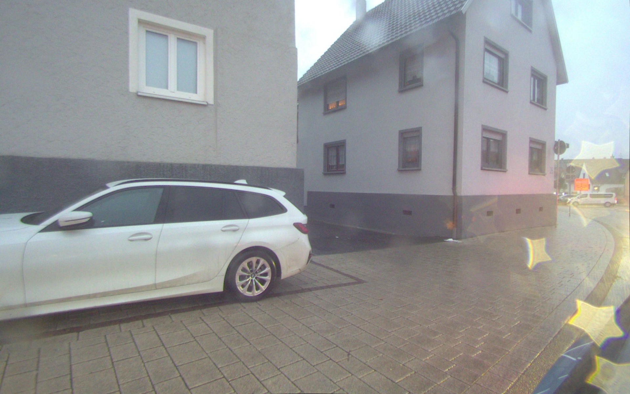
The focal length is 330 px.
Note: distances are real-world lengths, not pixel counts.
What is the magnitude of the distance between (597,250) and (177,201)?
10.6 metres

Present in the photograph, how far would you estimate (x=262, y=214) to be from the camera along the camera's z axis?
420 cm

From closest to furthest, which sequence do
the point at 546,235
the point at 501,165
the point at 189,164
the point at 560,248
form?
the point at 189,164 < the point at 560,248 < the point at 546,235 < the point at 501,165

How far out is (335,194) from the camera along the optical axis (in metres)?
14.8

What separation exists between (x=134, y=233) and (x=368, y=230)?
30.9ft

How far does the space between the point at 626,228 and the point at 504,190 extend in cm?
859

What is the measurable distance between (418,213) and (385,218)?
4.75 ft

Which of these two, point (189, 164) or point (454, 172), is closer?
point (189, 164)

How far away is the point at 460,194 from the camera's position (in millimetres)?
10032

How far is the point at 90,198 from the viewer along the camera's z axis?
3304 mm

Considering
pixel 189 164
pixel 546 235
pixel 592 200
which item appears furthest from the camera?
pixel 592 200

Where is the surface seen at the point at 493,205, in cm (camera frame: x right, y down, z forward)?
(618, 39, 1099)

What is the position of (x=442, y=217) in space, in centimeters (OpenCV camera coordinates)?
(423, 75, 1046)

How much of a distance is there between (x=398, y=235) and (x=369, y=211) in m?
2.69

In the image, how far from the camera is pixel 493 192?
36.3ft

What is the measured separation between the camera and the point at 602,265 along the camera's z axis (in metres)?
6.85

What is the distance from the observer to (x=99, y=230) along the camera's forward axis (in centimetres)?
323

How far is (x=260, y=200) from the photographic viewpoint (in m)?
4.19

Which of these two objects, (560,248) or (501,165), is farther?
(501,165)

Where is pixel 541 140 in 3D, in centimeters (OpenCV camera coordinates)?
(977, -216, 1380)

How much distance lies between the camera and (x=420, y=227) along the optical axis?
11.1 metres

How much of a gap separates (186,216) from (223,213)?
16.4 inches

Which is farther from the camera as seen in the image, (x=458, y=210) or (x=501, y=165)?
(x=501, y=165)
